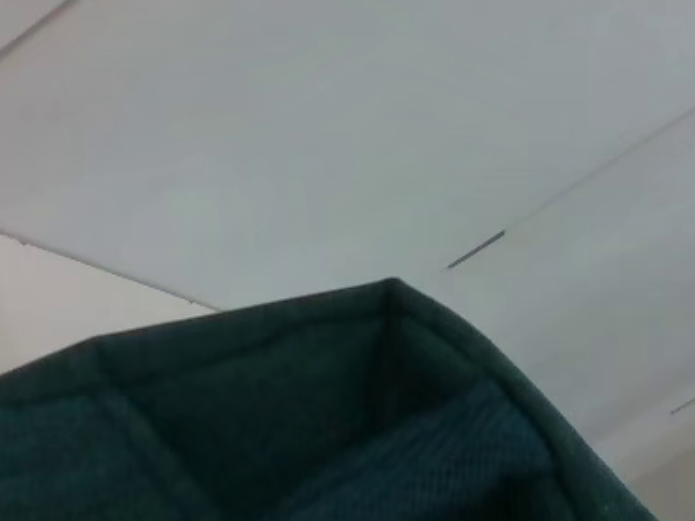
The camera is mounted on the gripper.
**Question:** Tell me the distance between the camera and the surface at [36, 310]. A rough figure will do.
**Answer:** It's about 50 cm away.

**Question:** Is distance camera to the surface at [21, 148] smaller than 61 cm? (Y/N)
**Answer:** Y.

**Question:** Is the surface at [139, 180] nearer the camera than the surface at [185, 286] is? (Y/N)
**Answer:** Y.

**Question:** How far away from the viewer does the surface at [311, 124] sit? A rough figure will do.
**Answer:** That's 52 cm.

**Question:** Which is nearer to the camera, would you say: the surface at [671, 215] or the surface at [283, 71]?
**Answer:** Should be the surface at [283, 71].

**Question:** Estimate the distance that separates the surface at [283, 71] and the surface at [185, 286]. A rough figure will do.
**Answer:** roughly 17 cm

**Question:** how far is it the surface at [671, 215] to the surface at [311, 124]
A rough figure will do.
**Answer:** 39 cm

